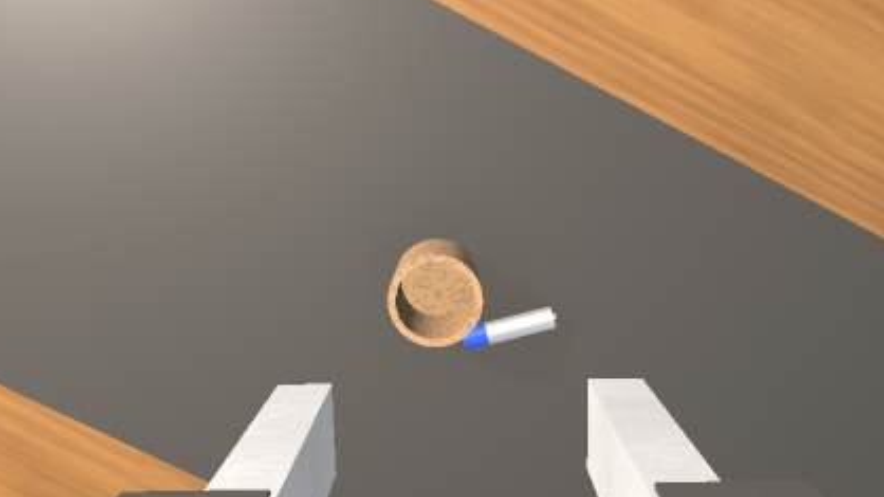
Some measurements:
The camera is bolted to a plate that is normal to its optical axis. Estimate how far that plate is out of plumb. about 79°
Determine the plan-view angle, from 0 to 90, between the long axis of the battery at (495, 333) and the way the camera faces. about 71°
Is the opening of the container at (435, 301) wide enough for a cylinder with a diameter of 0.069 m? no
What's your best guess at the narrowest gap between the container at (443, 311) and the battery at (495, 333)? about 0.005 m
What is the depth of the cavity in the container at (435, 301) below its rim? about 0.036 m
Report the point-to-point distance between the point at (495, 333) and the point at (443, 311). about 0.027 m
